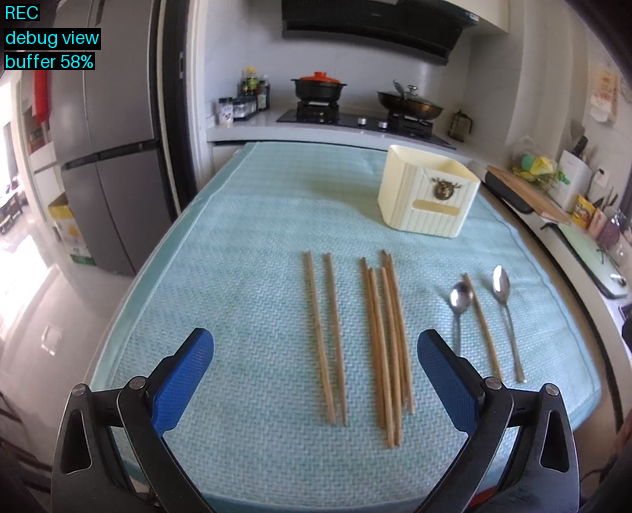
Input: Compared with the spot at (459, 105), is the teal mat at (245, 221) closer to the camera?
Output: yes
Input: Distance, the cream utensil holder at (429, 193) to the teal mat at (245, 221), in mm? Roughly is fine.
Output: about 314 millimetres
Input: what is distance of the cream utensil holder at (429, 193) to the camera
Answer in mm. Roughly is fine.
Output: about 362 millimetres
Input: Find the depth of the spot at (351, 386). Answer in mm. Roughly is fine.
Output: about 210 millimetres
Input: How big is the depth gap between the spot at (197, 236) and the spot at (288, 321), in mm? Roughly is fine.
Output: about 101 millimetres
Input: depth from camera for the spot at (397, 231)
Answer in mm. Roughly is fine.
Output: about 416 millimetres
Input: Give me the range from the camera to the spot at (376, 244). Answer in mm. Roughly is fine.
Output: about 384 millimetres
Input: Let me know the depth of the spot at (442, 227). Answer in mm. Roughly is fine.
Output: about 402 millimetres
